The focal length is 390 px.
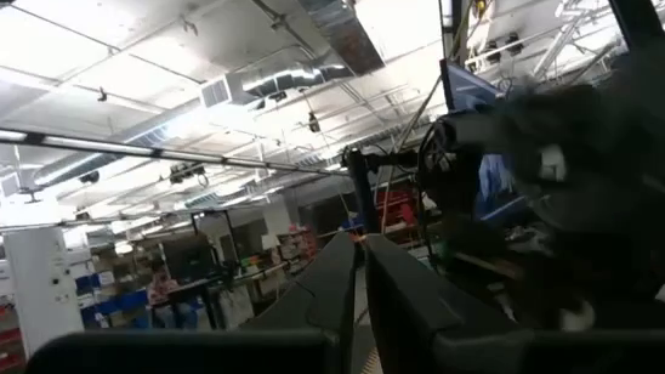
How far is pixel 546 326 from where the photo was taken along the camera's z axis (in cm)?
25.0

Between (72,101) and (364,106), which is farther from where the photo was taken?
(364,106)

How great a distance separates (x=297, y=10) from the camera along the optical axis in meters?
2.987

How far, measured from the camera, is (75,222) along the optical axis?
4651 millimetres

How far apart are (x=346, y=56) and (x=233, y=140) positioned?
2.091m

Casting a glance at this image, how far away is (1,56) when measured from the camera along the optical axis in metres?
2.468

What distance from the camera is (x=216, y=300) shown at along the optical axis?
3.769 metres

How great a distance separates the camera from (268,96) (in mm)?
3578

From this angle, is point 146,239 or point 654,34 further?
point 146,239

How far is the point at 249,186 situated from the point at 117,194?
1.650 meters

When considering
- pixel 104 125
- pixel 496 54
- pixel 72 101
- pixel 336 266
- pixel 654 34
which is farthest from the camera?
pixel 496 54

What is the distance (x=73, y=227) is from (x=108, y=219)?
0.388 metres

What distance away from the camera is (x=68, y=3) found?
7.287 ft

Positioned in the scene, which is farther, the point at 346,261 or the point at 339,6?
the point at 339,6

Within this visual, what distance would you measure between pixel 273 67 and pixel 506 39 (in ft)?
9.062

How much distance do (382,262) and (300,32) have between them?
11.496 feet

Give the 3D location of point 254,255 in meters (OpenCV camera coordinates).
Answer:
(-0.949, 0.827, 4.740)

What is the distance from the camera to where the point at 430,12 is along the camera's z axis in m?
3.359

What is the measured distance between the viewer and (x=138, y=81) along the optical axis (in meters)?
3.272

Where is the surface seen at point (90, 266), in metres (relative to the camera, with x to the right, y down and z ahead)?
(-2.846, 0.934, 4.529)

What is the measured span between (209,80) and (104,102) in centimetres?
92.2

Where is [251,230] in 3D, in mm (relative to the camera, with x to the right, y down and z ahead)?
(-1006, 534, 4871)

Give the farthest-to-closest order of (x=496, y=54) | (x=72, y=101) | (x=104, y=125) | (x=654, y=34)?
(x=496, y=54)
(x=104, y=125)
(x=72, y=101)
(x=654, y=34)
